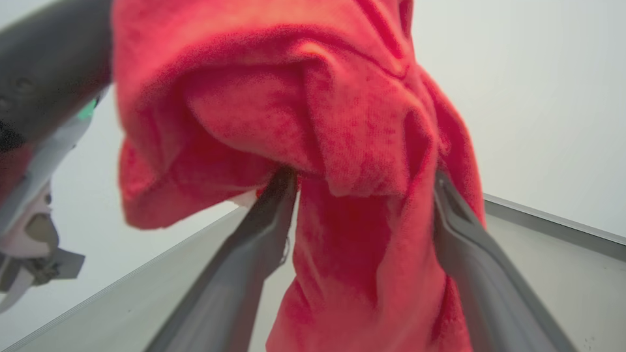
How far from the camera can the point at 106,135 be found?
686 millimetres

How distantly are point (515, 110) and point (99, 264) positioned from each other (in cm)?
104.8

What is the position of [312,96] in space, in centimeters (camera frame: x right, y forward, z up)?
(0.0, 7.9, 2.0)

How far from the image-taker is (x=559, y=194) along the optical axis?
69.8 centimetres

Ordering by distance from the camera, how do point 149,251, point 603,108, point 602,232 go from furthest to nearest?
point 149,251 → point 602,232 → point 603,108

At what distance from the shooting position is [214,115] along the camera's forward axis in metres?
0.080

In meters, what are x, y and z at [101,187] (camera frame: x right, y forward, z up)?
(-0.445, 0.714, -0.024)

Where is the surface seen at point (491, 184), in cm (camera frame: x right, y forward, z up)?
(49.0, 81.2, -2.1)

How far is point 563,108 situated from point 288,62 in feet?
2.561

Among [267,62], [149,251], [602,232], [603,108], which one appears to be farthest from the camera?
[149,251]

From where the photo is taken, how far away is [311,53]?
0.074 m

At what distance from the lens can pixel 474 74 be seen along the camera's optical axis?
2.382ft

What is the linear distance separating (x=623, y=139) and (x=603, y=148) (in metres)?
0.039

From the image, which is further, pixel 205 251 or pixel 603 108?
pixel 205 251

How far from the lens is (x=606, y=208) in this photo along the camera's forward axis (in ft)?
2.085

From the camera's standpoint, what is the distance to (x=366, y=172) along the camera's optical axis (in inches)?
3.46

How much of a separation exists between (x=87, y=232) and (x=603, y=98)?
1121mm

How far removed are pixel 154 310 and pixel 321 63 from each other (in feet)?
2.854

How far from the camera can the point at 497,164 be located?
780mm

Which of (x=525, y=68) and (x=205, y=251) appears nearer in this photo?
(x=525, y=68)

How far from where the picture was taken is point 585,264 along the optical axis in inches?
27.26

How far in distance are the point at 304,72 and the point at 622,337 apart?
0.846 meters

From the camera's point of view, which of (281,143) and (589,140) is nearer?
(281,143)
